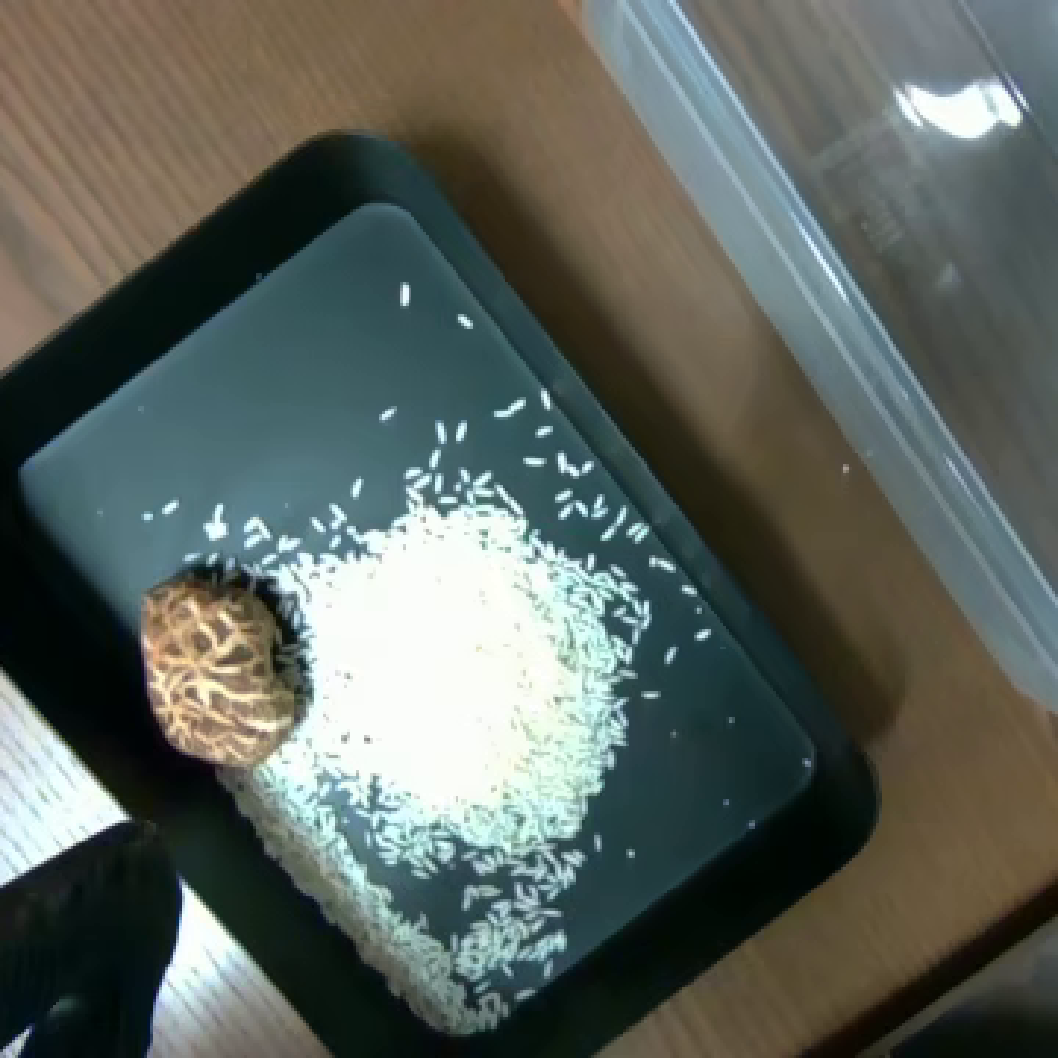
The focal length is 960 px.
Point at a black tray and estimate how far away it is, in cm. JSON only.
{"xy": [39, 480], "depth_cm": 31.2}
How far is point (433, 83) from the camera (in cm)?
31.3
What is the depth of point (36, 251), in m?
0.308
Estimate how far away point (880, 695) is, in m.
0.338
